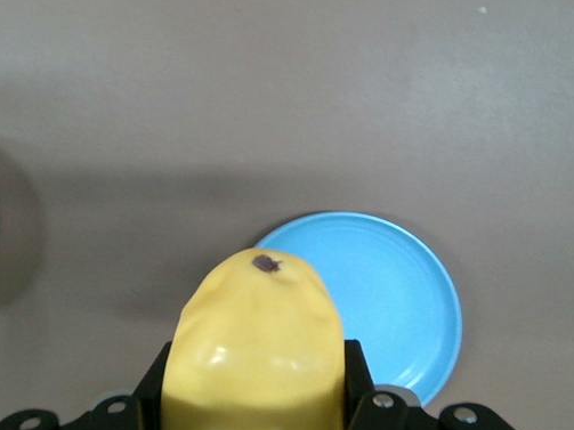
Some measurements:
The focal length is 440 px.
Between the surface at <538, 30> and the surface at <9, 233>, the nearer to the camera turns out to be the surface at <538, 30>.
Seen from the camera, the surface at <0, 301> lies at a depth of 43.3 centimeters.
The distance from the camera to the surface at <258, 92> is 36.9 centimeters.
